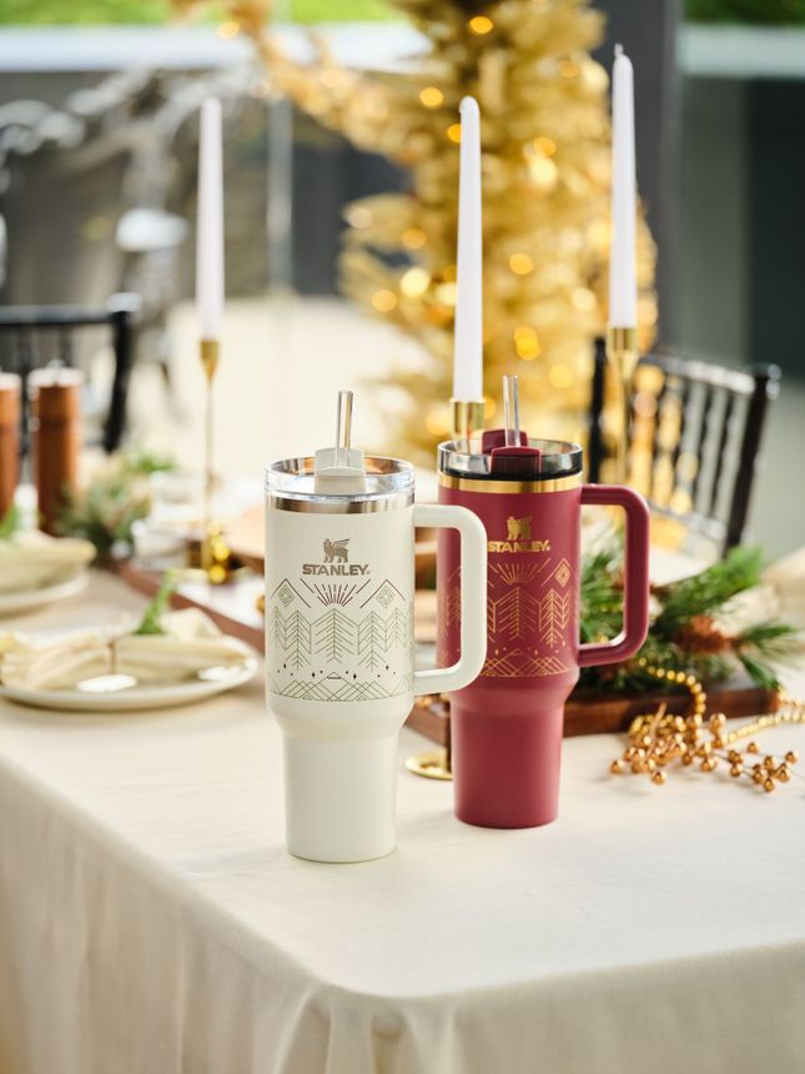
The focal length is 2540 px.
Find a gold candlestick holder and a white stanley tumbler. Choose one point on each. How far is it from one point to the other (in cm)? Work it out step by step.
Gold candlestick holder: at (210, 525), depth ≈ 248.8 cm
White stanley tumbler: at (352, 636), depth ≈ 168.1 cm
Difference across the image ≈ 17.3 cm
Depth difference = 248.8 - 168.1 = 80.7 cm
Straight-line distance = sqrt(difference across the image^2 + depth difference^2) = sqrt(17.3^2 + 80.7^2) = 82.5 cm
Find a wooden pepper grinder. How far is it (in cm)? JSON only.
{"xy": [55, 438], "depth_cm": 272.2}
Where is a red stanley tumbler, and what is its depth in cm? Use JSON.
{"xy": [527, 617], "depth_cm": 175.9}
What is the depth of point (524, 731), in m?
1.776
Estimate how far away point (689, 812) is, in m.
1.848
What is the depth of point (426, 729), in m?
2.028
